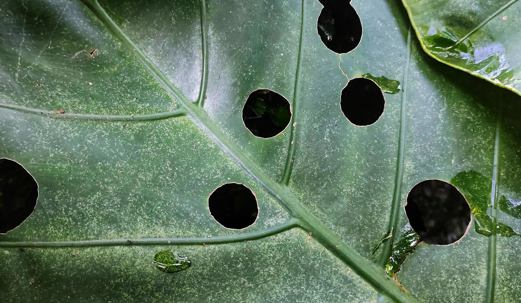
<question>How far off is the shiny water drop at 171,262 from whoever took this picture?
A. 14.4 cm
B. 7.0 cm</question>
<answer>A.</answer>
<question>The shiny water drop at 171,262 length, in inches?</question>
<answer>0.6 in.</answer>
